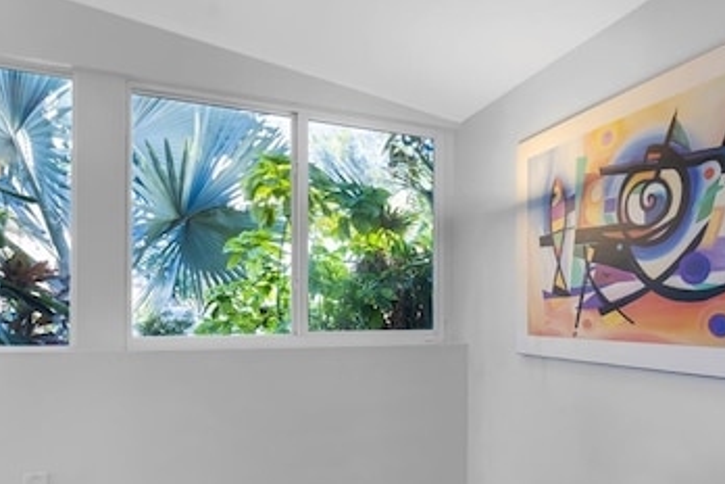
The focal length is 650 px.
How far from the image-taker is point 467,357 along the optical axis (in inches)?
126

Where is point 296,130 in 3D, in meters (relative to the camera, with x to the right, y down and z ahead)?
(-0.30, -0.51, 3.13)

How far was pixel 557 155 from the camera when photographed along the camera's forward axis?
8.04ft

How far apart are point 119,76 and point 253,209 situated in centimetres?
74

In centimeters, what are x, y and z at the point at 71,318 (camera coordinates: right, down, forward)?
(-113, 31, 262)

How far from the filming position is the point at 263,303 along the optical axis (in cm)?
298

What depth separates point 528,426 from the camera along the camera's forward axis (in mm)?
2627

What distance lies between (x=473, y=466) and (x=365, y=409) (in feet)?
2.05

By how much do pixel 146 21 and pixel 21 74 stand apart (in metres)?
0.52

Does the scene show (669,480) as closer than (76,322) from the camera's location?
Yes

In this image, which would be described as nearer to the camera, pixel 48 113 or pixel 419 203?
pixel 48 113

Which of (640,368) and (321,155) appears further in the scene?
(321,155)

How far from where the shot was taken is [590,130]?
7.42 feet

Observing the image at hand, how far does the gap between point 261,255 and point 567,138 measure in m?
1.42

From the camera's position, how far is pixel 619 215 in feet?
6.80

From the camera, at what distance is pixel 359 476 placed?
9.70 ft

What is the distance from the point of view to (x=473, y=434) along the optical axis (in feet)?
10.2

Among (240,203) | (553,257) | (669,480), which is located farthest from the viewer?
(240,203)

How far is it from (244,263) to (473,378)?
4.00ft

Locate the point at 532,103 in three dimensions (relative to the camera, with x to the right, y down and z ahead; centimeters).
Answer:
(70, -56, 271)

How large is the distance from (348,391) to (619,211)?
4.92 ft

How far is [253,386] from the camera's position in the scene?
2.82m

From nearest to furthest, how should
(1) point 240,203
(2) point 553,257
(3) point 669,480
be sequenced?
(3) point 669,480 < (2) point 553,257 < (1) point 240,203
